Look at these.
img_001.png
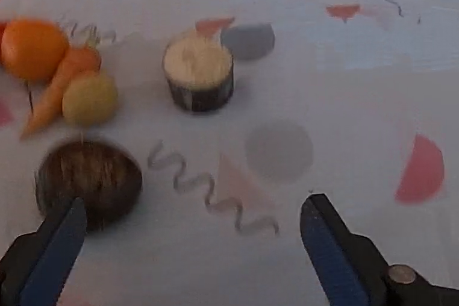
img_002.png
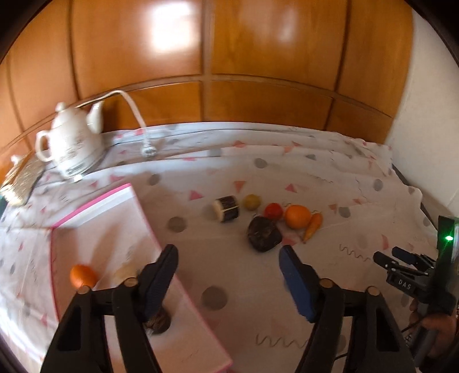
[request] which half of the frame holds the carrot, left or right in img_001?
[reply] left
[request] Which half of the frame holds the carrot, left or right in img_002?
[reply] right
